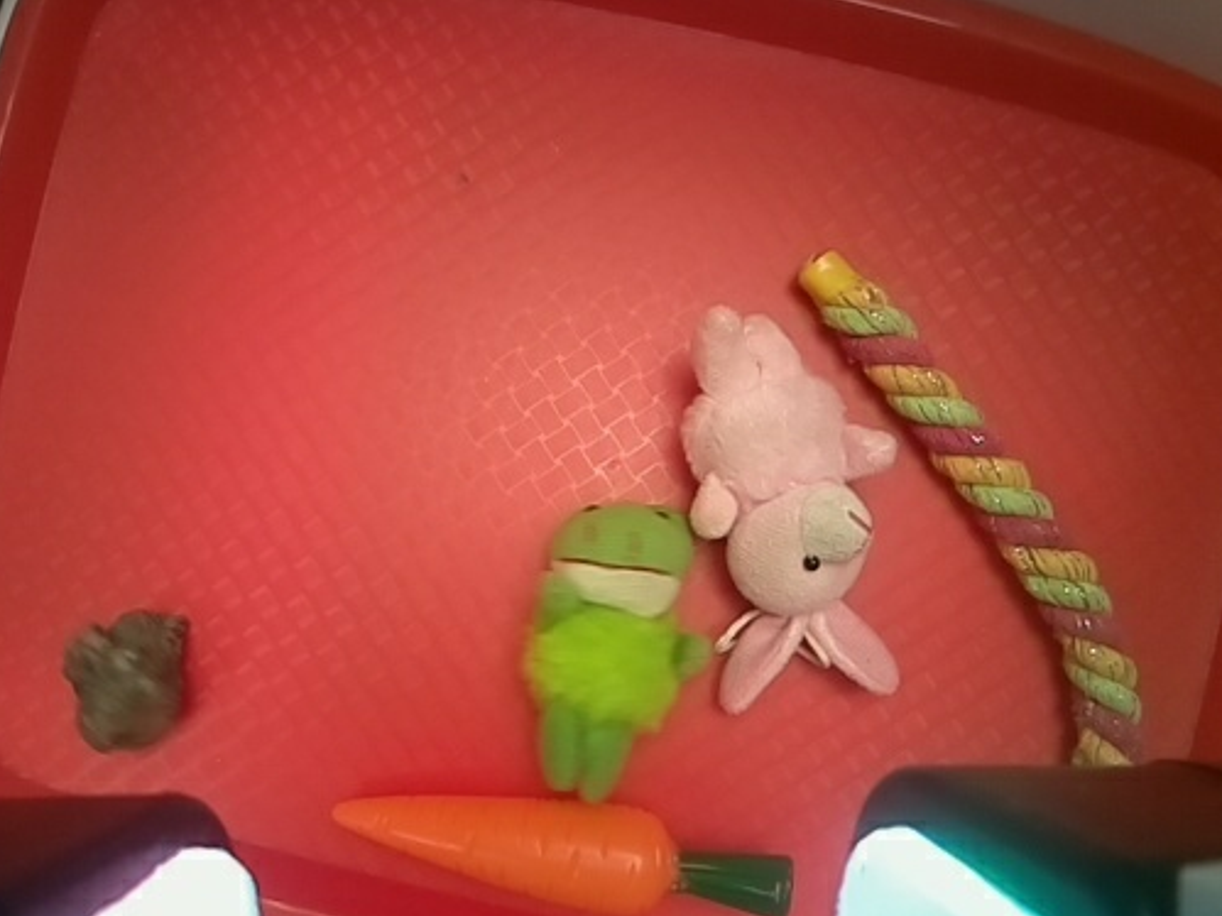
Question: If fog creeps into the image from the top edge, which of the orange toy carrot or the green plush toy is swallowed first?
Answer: The green plush toy

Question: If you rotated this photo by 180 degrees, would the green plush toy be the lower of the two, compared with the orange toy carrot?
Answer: Yes

